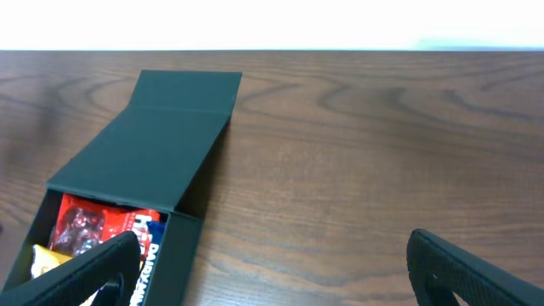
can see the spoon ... No.
